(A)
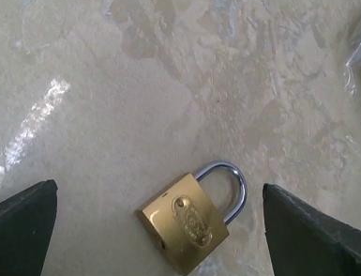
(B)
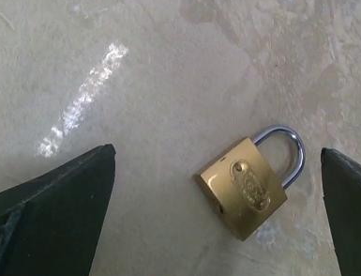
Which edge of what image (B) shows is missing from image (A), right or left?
left
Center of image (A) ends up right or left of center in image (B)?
right
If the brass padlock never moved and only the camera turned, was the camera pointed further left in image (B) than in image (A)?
yes
